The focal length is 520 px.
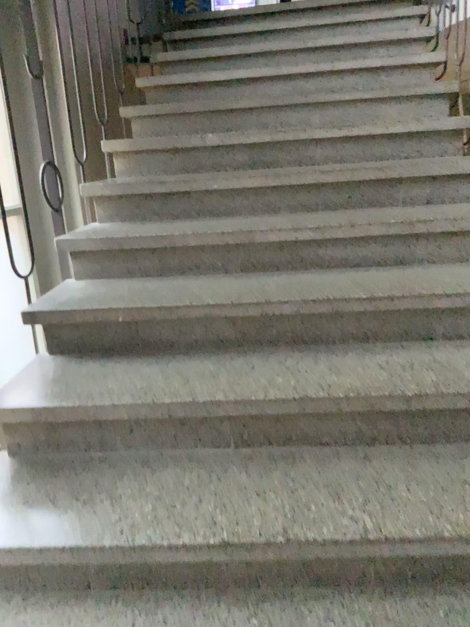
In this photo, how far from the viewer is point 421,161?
6.53 ft

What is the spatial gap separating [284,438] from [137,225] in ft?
3.26

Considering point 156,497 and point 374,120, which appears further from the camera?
point 374,120

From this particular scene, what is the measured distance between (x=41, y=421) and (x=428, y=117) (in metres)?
1.99

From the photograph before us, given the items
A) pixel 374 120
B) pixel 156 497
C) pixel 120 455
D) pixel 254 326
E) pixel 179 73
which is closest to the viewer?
pixel 156 497

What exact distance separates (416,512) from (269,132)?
185cm

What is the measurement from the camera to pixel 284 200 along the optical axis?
6.99 feet

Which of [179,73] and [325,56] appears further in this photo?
[179,73]

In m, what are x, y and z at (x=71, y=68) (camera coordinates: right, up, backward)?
(-0.90, 1.31, -2.88)

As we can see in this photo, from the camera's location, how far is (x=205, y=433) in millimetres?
1366

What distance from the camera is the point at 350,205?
2062 millimetres

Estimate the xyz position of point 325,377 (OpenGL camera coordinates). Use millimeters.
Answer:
(247, -190, -1408)

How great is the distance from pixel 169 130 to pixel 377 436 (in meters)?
1.82

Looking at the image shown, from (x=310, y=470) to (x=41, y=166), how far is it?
142cm

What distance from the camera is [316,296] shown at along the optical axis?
1587 mm

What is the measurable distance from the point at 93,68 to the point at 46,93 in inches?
55.8

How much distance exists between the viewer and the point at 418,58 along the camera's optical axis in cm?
261

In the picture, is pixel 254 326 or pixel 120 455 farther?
pixel 254 326

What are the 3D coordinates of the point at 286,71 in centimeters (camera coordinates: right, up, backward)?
(28, 124, -274)

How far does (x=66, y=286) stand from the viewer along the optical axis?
1813mm

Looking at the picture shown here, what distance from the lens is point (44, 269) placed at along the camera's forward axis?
7.54ft

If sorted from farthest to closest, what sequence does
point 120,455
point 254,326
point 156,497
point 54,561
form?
point 254,326, point 120,455, point 156,497, point 54,561

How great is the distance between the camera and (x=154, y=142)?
2373 millimetres
